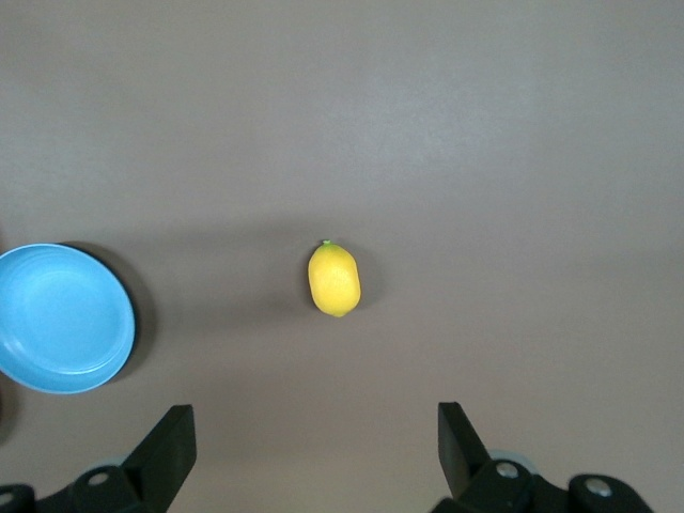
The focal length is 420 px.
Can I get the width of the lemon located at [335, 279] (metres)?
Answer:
~0.061 metres
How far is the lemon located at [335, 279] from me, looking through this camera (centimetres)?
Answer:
~47.0 centimetres
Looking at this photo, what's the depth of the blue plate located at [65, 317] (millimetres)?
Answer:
~539 millimetres
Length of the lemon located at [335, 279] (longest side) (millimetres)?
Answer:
~92 millimetres
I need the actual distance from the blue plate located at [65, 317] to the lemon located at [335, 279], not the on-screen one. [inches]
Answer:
~14.4 inches
